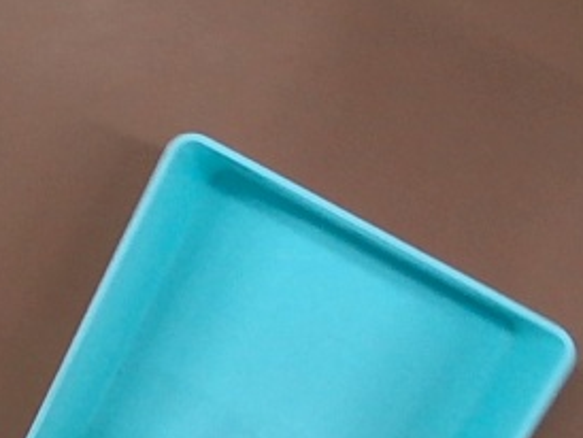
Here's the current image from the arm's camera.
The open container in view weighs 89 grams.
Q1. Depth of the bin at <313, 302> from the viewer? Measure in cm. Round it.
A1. 50

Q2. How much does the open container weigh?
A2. The open container weighs 89 grams.

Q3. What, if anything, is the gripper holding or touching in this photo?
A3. No gripper can be seen holding or touching anything.

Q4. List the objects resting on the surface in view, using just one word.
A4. Tray

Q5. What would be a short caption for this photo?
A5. Empty turquoise tray on brown surface

